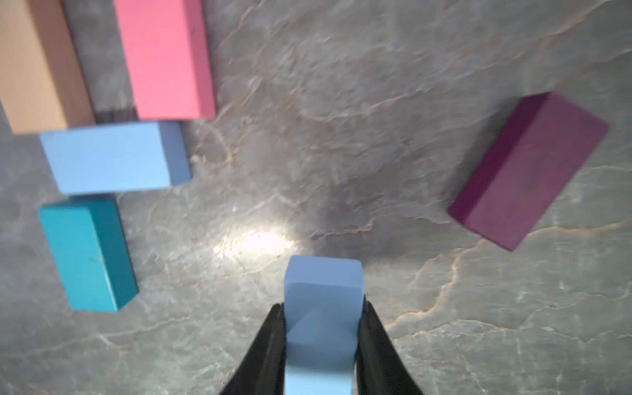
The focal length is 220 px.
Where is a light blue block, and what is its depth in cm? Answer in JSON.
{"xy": [132, 155], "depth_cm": 10.4}
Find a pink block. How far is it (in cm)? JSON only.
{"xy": [163, 32], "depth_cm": 9.0}
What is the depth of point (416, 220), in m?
0.117
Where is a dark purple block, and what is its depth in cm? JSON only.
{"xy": [551, 133], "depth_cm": 9.0}
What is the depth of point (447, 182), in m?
0.111
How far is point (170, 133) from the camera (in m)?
0.106
